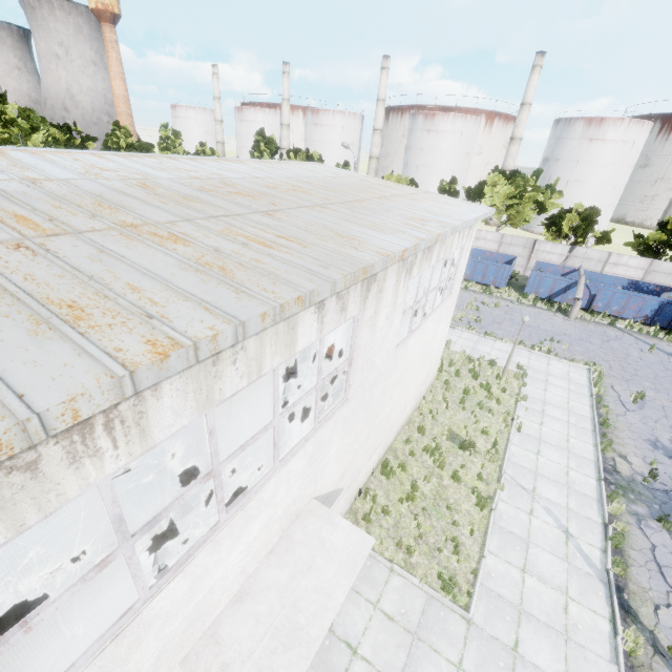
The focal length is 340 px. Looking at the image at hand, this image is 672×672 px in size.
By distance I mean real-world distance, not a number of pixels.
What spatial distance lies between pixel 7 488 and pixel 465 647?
31.3ft

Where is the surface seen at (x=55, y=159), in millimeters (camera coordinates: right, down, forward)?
(-5963, -3756, 7133)

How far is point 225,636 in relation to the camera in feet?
16.4

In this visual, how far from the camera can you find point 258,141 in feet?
162

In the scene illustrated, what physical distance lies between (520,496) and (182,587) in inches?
430

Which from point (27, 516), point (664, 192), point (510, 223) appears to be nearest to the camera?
point (27, 516)

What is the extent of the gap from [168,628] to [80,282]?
4.32 metres

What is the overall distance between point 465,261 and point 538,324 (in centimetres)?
1401

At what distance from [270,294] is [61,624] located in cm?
926

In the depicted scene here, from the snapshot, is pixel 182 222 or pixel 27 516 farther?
pixel 182 222

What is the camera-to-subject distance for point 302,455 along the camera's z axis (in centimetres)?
602

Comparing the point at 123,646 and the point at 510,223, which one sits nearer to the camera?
the point at 123,646

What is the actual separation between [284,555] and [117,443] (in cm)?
461

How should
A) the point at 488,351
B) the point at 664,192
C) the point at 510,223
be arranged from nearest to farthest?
the point at 488,351, the point at 510,223, the point at 664,192

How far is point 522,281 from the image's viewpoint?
32812 millimetres

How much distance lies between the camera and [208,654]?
15.8 ft

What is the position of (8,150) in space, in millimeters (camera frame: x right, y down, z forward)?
(-6863, -3889, 7051)

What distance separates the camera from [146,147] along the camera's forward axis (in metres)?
63.2

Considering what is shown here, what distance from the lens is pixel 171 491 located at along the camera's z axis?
33.4ft

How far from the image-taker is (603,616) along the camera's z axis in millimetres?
8328

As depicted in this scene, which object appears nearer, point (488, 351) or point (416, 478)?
point (416, 478)

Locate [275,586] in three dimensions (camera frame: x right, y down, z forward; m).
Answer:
(-1.01, 4.20, 5.64)

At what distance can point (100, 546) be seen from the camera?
28.5 ft
